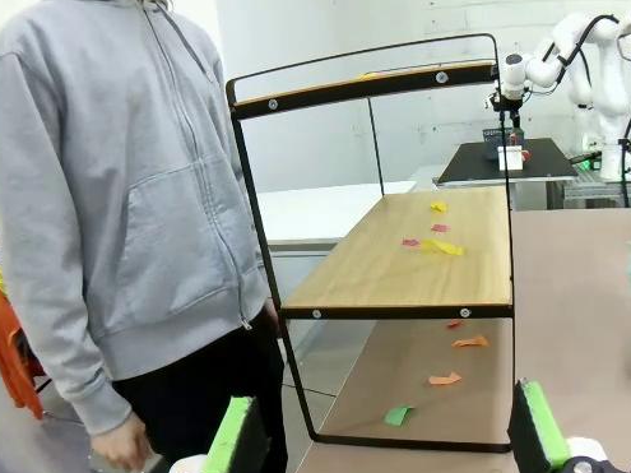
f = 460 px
Operator: Which has more distance from the camera: the shelf at column 388, row 269 or the surface at column 338, row 351?
Robot: the surface at column 338, row 351
Operator: What's the depth to the surface at column 529, row 123?
Robot: 3.05 metres
Operator: What distance is the surface at column 474, row 185 from the camera at?
Robot: 1.77 metres
Operator: the depth at the surface at column 464, row 10?
Robot: 2.89 metres
Operator: What depth would a depth sensor at the camera report for the surface at column 290, row 161?
Robot: 2.43 metres
Operator: At what distance from the camera does the surface at column 19, row 168 appear?
Robot: 0.45 metres
